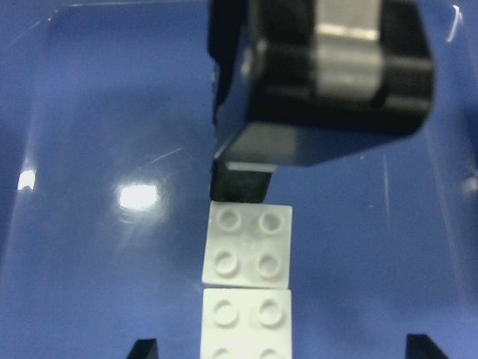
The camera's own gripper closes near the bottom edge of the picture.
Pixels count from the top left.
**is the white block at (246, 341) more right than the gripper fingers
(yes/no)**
no

